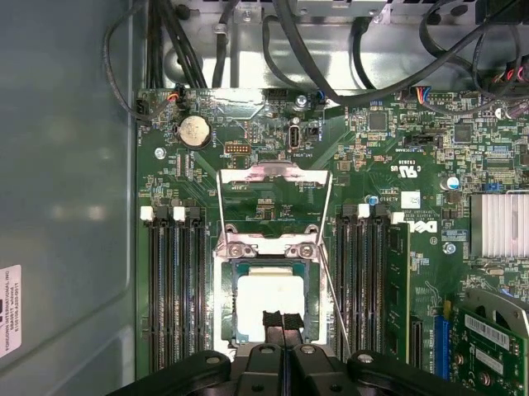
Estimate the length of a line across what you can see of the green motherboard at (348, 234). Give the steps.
True size ≈ 22.5 cm
Endpoints: (137, 232), (470, 236)
Size in pixels = √((470 - 137)² + (236 - 232)²) = 333 px
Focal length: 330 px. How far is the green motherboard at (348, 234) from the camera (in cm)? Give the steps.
Distance = focal length · true size / size in pixels = 330 · 22.5 / 333 = 22.3 cm
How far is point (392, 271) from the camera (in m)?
0.206
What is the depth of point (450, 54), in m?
0.203
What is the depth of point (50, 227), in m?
0.136
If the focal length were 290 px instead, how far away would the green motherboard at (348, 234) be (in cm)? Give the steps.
Distance = focal length · true size / size in pixels = 290 · 22.5 / 333 = 19.6 cm
